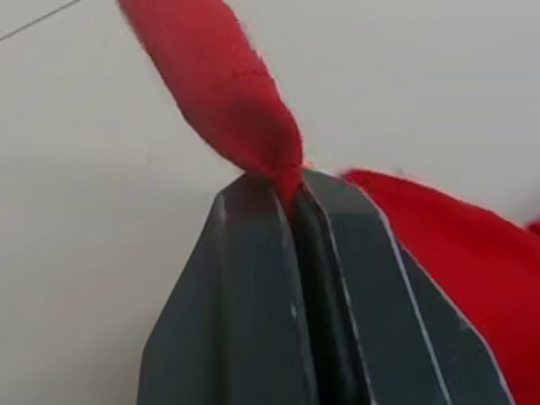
Please tell me the depth of point <291, 245> as seen from the camera. Answer in mm.
Approx. 72 mm.
Tell me the distance from the viewpoint to point <164, 49>. Answer in mm.
Approx. 95 mm.
Please tell me the depth of point <230, 22> as seen from the camera. Answer in mm.
Approx. 98 mm.
depth of point <264, 152>
Answer in mm.
Approx. 85 mm.
